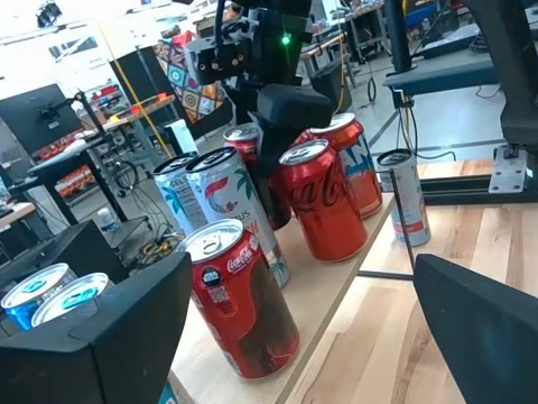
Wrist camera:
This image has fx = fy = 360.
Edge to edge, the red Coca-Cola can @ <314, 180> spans 0.058 m.
